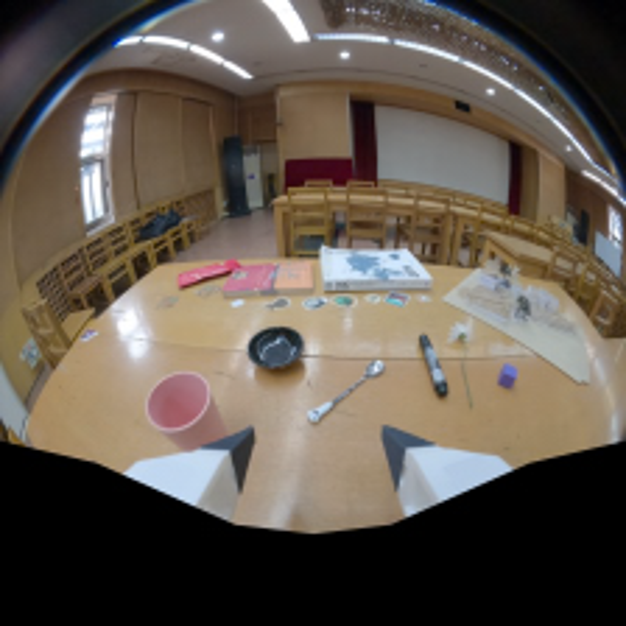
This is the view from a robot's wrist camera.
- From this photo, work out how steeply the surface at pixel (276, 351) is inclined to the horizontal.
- 7°
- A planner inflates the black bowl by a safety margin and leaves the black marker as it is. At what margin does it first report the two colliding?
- 0.204 meters
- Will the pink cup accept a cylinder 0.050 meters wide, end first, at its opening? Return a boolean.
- True
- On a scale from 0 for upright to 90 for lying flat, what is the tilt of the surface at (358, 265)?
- 87°
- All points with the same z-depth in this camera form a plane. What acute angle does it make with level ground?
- 56°
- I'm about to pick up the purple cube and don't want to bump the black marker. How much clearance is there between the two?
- 0.115 meters
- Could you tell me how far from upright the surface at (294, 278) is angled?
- 89°
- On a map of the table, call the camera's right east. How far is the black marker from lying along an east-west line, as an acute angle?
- 87°
